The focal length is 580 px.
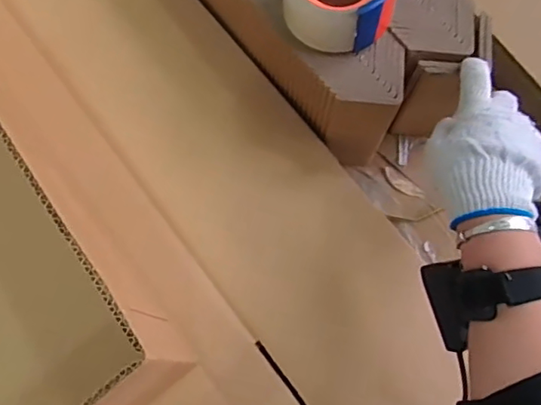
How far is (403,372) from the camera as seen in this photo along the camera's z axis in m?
0.504

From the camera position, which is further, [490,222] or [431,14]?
[431,14]

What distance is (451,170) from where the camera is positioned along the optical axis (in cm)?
44.2

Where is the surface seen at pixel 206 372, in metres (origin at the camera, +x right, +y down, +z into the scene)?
(-0.056, 0.151, 0.523)

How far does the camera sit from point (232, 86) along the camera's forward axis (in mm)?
644

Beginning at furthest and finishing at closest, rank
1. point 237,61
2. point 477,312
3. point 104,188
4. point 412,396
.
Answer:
1. point 237,61
2. point 104,188
3. point 412,396
4. point 477,312

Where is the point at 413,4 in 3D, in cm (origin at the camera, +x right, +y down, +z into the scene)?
(13.5, -18.7, 53.4)

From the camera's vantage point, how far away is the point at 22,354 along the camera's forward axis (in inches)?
20.59

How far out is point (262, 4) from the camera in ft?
1.760

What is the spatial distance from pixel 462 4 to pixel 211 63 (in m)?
0.275

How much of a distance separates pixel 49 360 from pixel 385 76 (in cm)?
38.6

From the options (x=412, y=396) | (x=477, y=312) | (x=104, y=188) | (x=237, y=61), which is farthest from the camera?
(x=237, y=61)

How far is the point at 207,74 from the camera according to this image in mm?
647

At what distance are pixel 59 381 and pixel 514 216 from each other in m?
0.396

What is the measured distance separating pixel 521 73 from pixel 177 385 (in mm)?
469

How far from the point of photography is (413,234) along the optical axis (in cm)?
65.0

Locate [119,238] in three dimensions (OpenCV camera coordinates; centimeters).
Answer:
(-14.2, 3.4, 55.6)

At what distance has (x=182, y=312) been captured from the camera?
0.535 meters

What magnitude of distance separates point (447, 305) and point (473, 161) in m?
0.117

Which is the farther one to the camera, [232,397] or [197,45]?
[197,45]

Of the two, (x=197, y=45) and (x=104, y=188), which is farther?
(x=197, y=45)

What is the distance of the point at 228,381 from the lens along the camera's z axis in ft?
1.705
